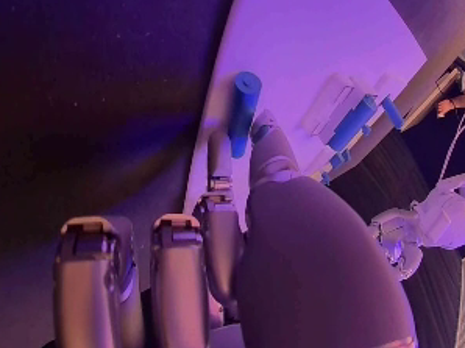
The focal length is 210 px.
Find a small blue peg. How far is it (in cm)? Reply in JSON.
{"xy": [244, 110], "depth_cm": 10.8}
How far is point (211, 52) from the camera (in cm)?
8.4
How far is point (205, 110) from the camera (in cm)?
10.8
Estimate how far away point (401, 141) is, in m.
2.057
